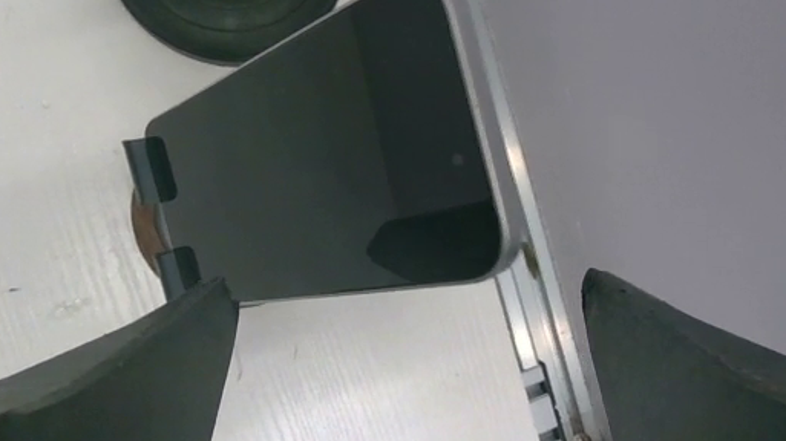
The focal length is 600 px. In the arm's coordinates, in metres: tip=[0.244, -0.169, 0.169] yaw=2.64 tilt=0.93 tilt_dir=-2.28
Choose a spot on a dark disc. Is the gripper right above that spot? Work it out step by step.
Dark disc: pixel (209, 0)
Going straight down, the gripper lands at: (408, 286)
Error right in the image ≈ -0.058 m
Error up in the image ≈ 0.119 m
Image right, in the arm's axes = (cos(yaw), sin(yaw)) = (cos(2.64), sin(2.64)) = (-0.877, 0.481)
Image up, in the arm's axes = (-sin(yaw), cos(yaw)) = (-0.481, -0.877)
Move = error right × image right + error up × image up = -0.058 × (-0.877, 0.481) + 0.119 × (-0.481, -0.877) = (-0.006, -0.132) m
Target = tip + move = (0.244, -0.169) + (-0.006, -0.132) = (0.238, -0.301) m
Length of the move = √((-0.006)² + (-0.132)²) = 0.132 m
Lined up (within 0.02 m)? 0.132 ≥ 0.02, so no
